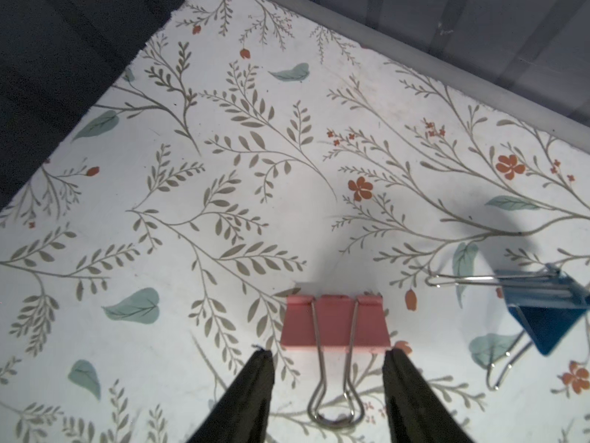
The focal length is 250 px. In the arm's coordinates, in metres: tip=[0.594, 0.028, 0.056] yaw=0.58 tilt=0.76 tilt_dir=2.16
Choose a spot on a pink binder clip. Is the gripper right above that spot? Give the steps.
Pink binder clip: at (335, 322)
Spot straight below the gripper: (324, 353)
Gap right in the picture ≈ 0.004 m
Gap up in the picture ≈ 0.012 m
Picture right, in the arm's axes = (cos(yaw), sin(yaw)) = (cos(0.58), sin(0.58)) = (0.836, 0.548)
Picture up, in the arm's axes = (-sin(yaw), cos(yaw)) = (-0.548, 0.836)
Move = gap right · picture right + gap up · picture up = 0.004 · (0.836, 0.548) + 0.012 · (-0.548, 0.836) = (-0.003, 0.012) m
Target = tip + move = (0.594, 0.028) + (-0.003, 0.012) = (0.591, 0.040) m
Length of the move = √((-0.003)² + 0.012²) = 0.012 m
Lined up (within 0.02 m)? 0.012 < 0.02, so yes
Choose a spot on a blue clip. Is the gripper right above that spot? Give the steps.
Blue clip: at (545, 318)
Spot straight below the gripper: (324, 353)
Gap right in the picture ≈ 0.081 m
Gap up in the picture ≈ 0.015 m
Picture right, in the arm's axes = (cos(yaw), sin(yaw)) = (cos(0.58), sin(0.58)) = (0.836, 0.548)
Picture up, in the arm's axes = (-sin(yaw), cos(yaw)) = (-0.548, 0.836)
Move = gap right · picture right + gap up · picture up = 0.081 · (0.836, 0.548) + 0.015 · (-0.548, 0.836) = (0.059, 0.057) m
Target = tip + move = (0.594, 0.028) + (0.059, 0.057) = (0.653, 0.085) m
Length of the move = √(0.059² + 0.057²) = 0.082 m
Lined up (within 0.02 m)? 0.082 ≥ 0.02, so no
